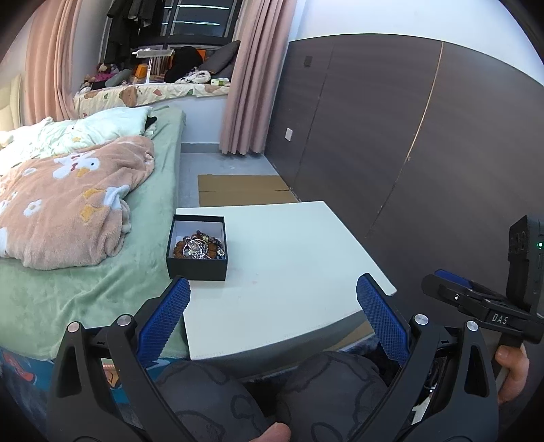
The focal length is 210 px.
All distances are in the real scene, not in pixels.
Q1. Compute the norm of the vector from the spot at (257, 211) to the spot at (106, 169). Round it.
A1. 0.46 metres

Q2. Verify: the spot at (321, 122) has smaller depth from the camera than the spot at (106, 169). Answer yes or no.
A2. No

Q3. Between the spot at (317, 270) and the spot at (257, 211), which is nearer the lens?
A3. The spot at (317, 270)

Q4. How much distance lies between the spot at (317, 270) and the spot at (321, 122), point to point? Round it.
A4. 1.05 metres

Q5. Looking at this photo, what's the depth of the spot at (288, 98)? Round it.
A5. 1.52 metres

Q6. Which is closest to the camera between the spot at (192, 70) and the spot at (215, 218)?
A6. The spot at (215, 218)

